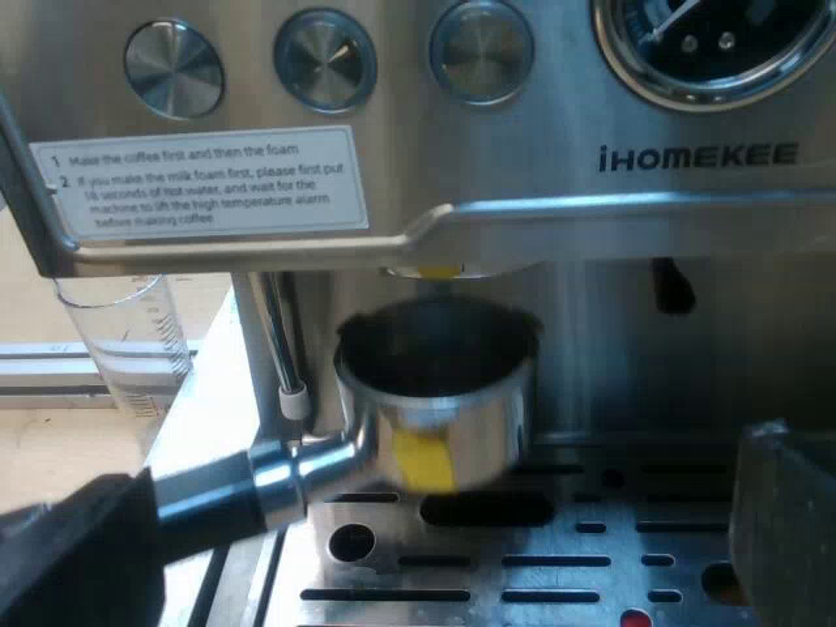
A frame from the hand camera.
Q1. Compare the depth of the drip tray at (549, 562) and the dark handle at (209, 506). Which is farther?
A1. drip tray

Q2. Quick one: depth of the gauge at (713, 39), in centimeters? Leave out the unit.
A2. 15.6

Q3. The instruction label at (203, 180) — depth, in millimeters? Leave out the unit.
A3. 179

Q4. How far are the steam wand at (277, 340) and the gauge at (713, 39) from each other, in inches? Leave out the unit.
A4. 9.0

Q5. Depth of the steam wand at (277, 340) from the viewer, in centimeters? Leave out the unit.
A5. 34.2

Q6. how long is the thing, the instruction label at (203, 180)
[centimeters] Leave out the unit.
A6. 7.0

